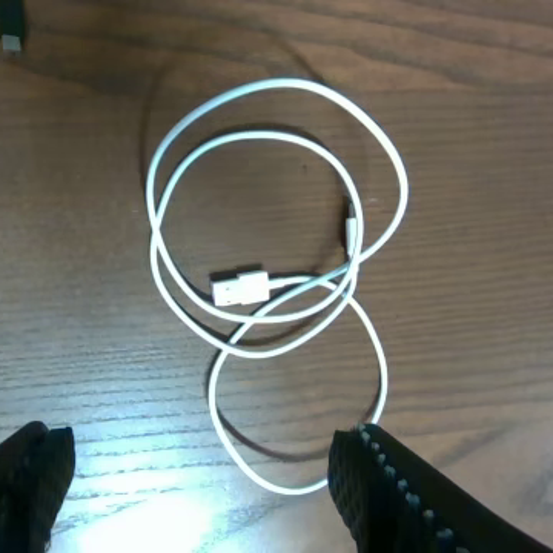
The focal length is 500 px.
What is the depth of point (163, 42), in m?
0.216
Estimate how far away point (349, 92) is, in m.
0.236
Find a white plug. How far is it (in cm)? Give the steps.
Position in the image: (241, 291)
Endpoints: (212, 291), (267, 286)
Size in pixels = sqrt((267 - 212)**2 + (291 - 286)**2) = 55 px
True size ~ 2.5 cm
Distance from the camera = focal length * true size / size in pixels = 500 * 2.5 / 55 = 22.7 cm
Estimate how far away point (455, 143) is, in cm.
25.1
